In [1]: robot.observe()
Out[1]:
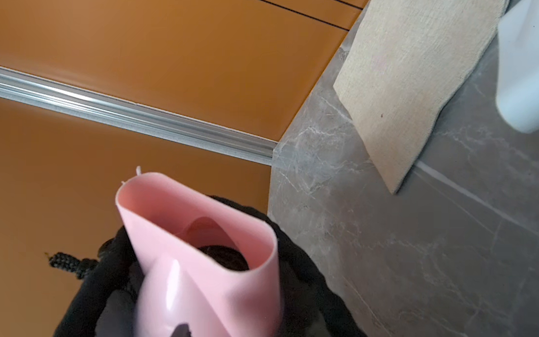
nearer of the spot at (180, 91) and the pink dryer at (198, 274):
The pink dryer at (198, 274)
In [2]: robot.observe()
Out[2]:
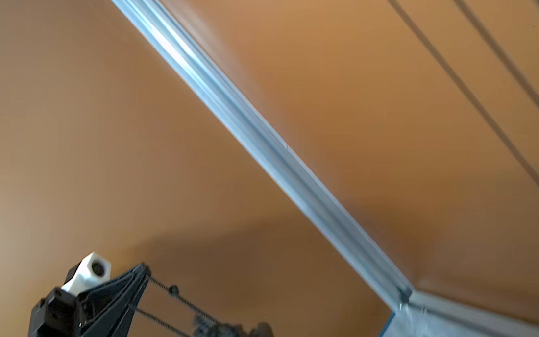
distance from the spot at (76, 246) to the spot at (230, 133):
288 mm
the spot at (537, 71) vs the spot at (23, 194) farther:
The spot at (23, 194)
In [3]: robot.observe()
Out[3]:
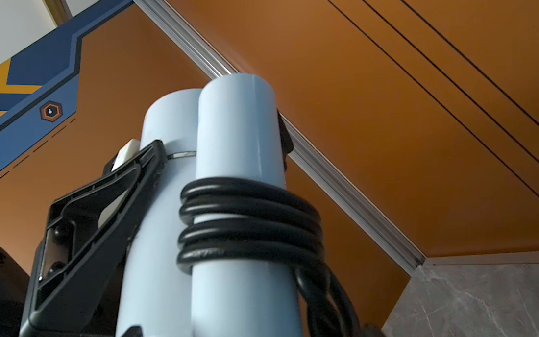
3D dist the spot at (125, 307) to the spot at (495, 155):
511 mm
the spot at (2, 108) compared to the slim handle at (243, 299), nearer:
The slim handle at (243, 299)
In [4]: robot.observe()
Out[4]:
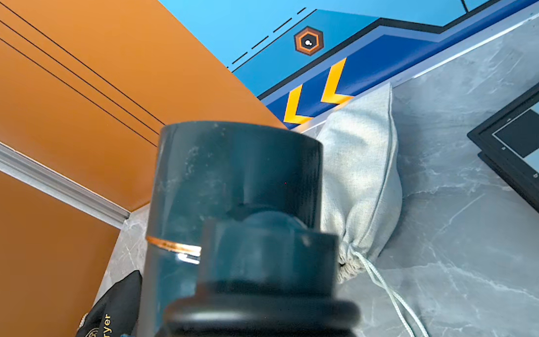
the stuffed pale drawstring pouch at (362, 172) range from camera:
370 mm
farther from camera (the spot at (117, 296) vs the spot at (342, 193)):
The spot at (117, 296)
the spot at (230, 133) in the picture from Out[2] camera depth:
569 mm
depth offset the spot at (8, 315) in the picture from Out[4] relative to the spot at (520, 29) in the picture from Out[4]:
313 mm
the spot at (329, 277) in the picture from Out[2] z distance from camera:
601 mm
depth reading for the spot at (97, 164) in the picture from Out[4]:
792 mm
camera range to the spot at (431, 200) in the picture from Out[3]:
630 mm
